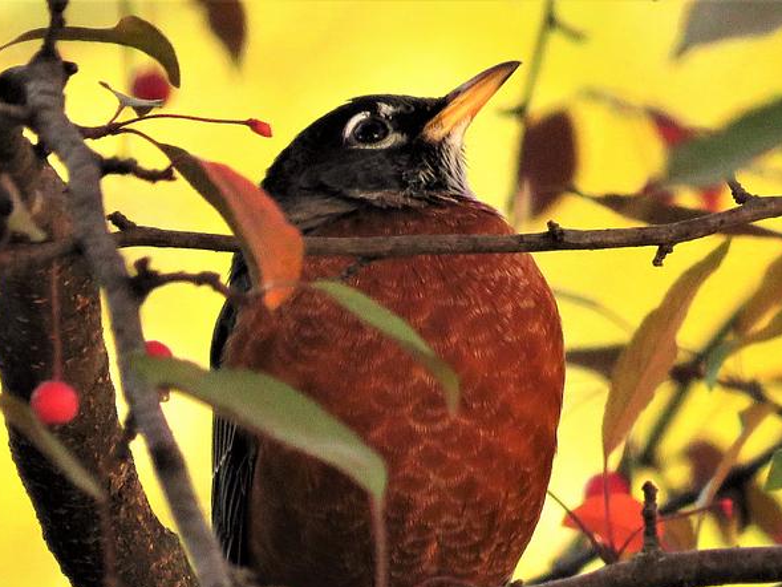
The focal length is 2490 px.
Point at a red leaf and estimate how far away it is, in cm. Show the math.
Position in the image: (248, 223)
Edge pixels: (166, 144), (296, 284)
Size in the image = √((296 − 166)² + (284 − 144)²) = 191 px
Real size ≈ 3.7 cm
Distance from the camera = focal length × real size ÷ size in the image = 2490 × 3.7 ÷ 191 = 48.2 cm
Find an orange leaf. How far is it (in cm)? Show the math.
Position in the image: (651, 353)
Edge pixels: (603, 452), (728, 239)
Size in the image = √((728 − 603)² + (452 − 239)²) = 247 px
Real size ≈ 6.0 cm
Distance from the camera = focal length × real size ÷ size in the image = 2490 × 6.0 ÷ 247 = 60.5 cm
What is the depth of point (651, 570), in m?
0.549
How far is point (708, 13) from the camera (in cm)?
41.7
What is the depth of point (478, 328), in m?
0.805
